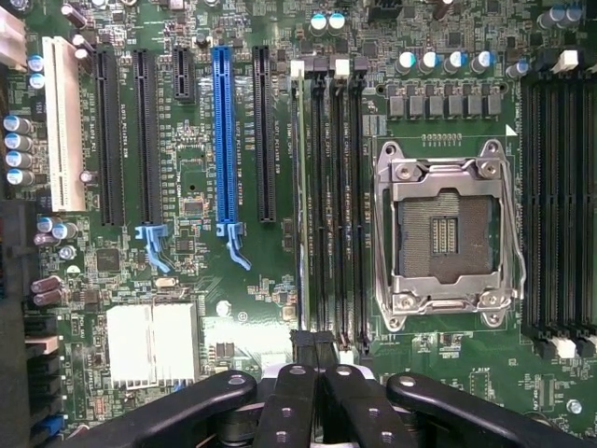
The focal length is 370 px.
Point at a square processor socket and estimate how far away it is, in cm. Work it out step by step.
Pixel: (447, 236)
Opposite edges: (446, 159), (451, 312)
Size in pixels = sqrt((451 - 446)^2 + (312 - 159)^2) = 153 px
Actual size ≈ 8.3 cm
Depth = focal length * actual size / size in pixels = 370 * 8.3 / 153 = 20.1 cm
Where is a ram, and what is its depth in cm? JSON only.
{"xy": [298, 215], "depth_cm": 19.7}
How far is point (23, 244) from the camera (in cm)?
18.4
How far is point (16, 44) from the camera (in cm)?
18.4
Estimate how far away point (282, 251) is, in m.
0.200
